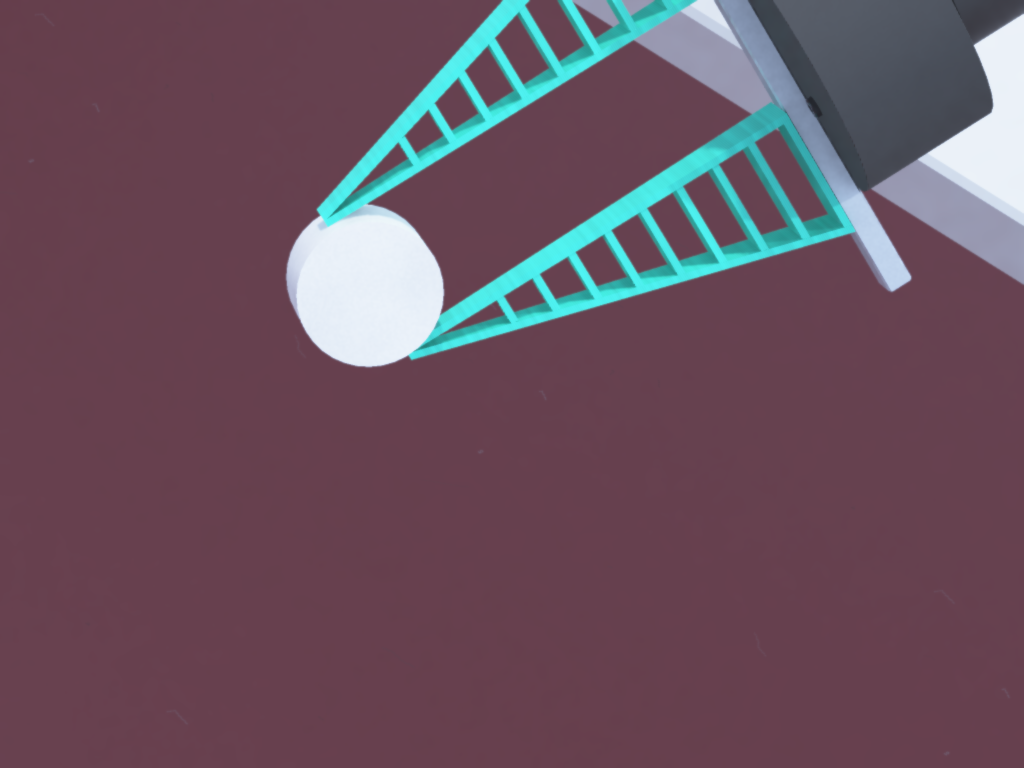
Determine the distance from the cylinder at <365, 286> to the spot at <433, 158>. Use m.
~0.03 m
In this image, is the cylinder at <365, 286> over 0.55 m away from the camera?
yep
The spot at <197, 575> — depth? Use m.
~1.66 m
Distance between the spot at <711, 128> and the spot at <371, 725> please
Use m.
~0.32 m
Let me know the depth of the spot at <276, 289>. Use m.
~1.72 m
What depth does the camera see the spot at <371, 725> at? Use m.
~1.64 m
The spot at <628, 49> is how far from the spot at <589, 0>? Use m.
~0.70 m
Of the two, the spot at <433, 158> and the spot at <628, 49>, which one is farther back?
the spot at <628, 49>
